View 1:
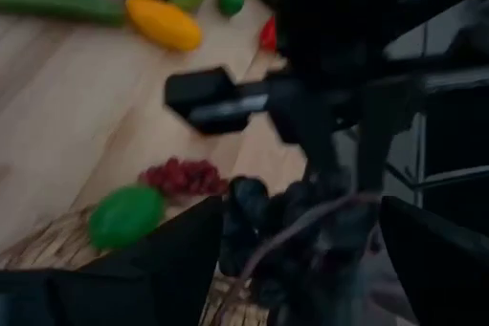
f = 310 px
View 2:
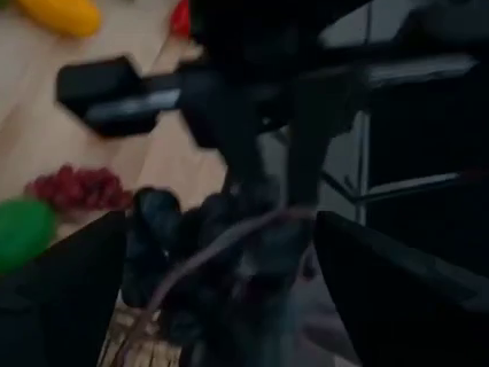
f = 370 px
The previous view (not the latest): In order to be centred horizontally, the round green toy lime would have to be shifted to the right.
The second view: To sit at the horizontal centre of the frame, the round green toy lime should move right.
